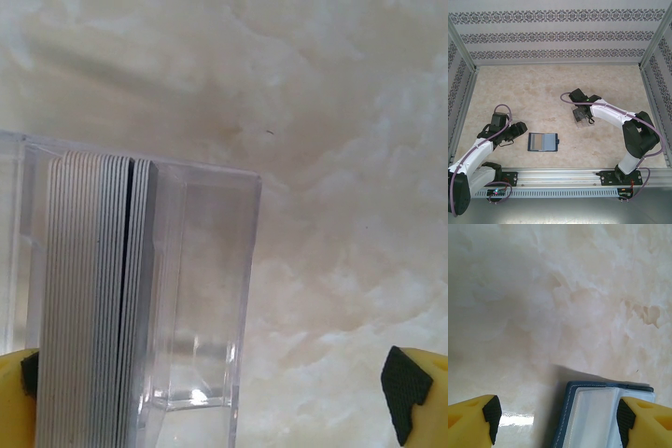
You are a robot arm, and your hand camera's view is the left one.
Straight-line distance, gripper fingertips to the grey-white credit cards located at (96, 298)? Roughly is fine.
=> 4 cm
